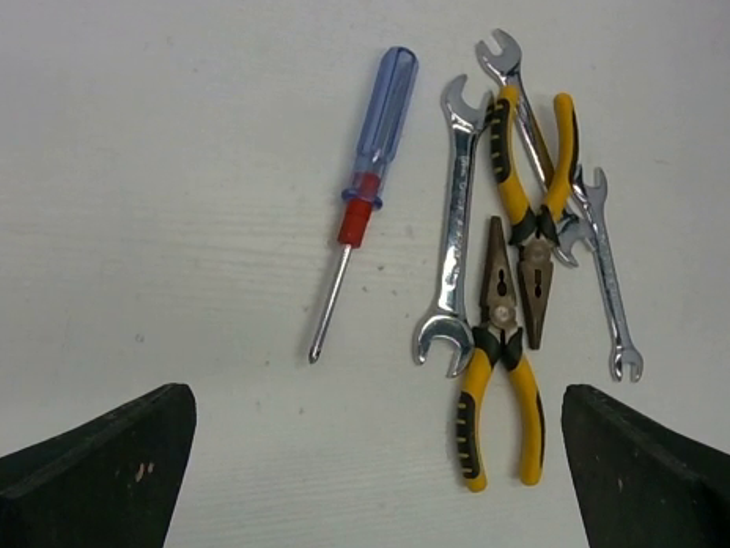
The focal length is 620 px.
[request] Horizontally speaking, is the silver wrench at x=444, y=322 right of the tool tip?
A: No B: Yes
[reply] B: Yes
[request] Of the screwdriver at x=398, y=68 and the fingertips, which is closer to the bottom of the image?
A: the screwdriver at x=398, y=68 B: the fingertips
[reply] B: the fingertips
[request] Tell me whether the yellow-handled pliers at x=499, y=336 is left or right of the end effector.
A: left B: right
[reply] B: right
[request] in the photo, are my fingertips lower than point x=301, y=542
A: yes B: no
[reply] B: no
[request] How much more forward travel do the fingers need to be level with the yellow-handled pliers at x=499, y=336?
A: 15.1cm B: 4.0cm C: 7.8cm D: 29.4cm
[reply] A: 15.1cm
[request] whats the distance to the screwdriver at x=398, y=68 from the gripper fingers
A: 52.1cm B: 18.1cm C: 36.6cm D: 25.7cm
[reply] D: 25.7cm
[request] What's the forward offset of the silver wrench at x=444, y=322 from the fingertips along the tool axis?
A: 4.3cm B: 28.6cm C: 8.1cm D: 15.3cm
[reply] D: 15.3cm
